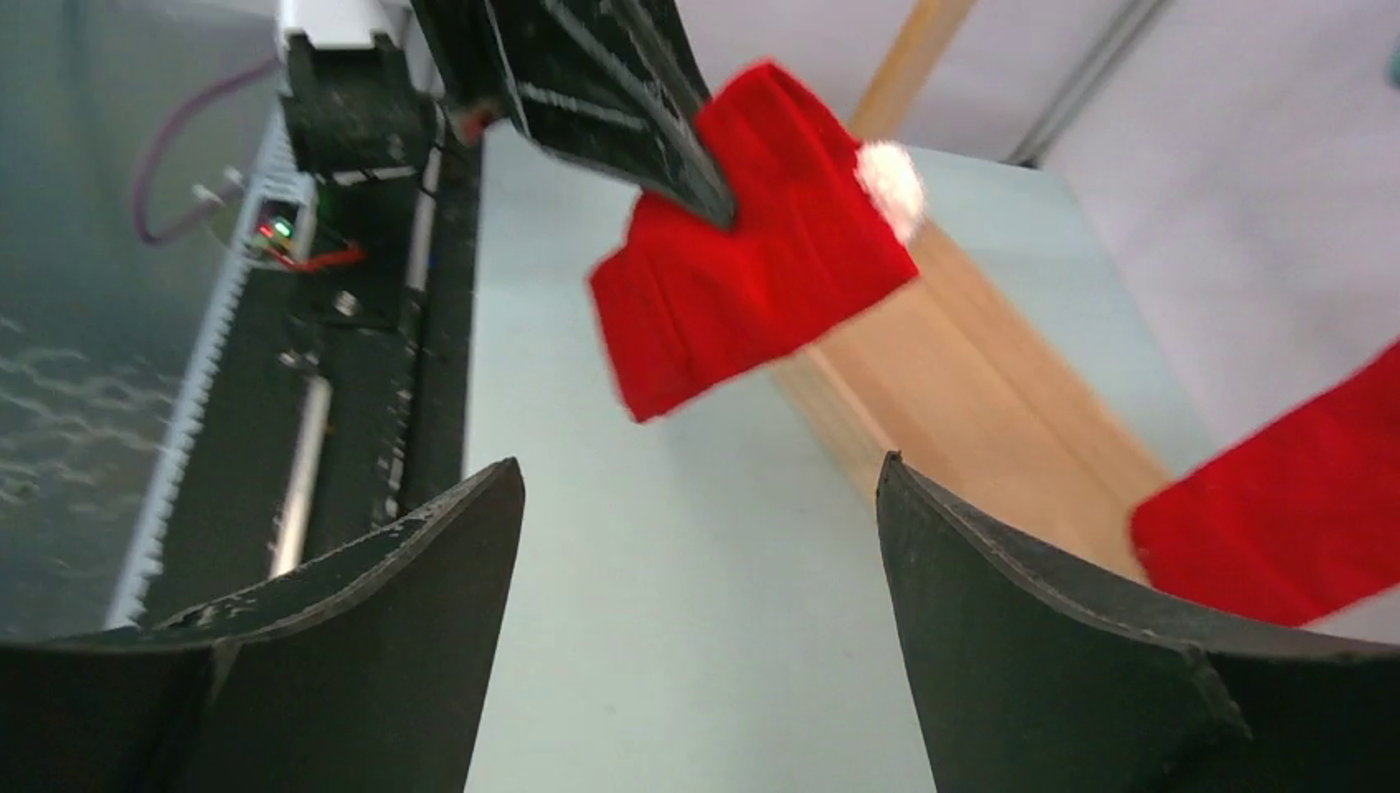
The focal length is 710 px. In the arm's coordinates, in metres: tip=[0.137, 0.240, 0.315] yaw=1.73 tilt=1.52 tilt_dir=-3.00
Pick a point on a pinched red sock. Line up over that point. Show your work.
Pinched red sock: pixel (717, 298)
Going straight down, the gripper lands at: (550, 742)
Error right in the picture: about 0.014 m
Error up in the picture: about 0.082 m
Picture right, in the arm's axes = (cos(yaw), sin(yaw)) = (cos(1.73), sin(1.73)) = (-0.159, 0.987)
Picture up, in the arm's axes = (-sin(yaw), cos(yaw)) = (-0.987, -0.159)
Move = error right * picture right + error up * picture up = 0.014 * (-0.159, 0.987) + 0.082 * (-0.987, -0.159) = (-0.083, 0.001) m
Goal = tip + move = (0.137, 0.240) + (-0.083, 0.001) = (0.054, 0.241) m
Length of the move = sqrt((-0.083)^2 + 0.001^2) = 0.083 m
Lined up already (within 0.02 m)? 0.083 >= 0.02, so no
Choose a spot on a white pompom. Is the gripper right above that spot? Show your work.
White pompom: pixel (887, 174)
Going straight down, the gripper lands at: (550, 742)
Error right in the picture: about 0.042 m
Error up in the picture: about 0.079 m
Picture right, in the arm's axes = (cos(yaw), sin(yaw)) = (cos(1.73), sin(1.73)) = (-0.159, 0.987)
Picture up, in the arm's axes = (-sin(yaw), cos(yaw)) = (-0.987, -0.159)
Move = error right * picture right + error up * picture up = 0.042 * (-0.159, 0.987) + 0.079 * (-0.987, -0.159) = (-0.085, 0.029) m
Goal = tip + move = (0.137, 0.240) + (-0.085, 0.029) = (0.052, 0.269) m
Length of the move = sqrt((-0.085)^2 + 0.029^2) = 0.090 m
Lined up (within 0.02 m)? 0.090 >= 0.02, so no
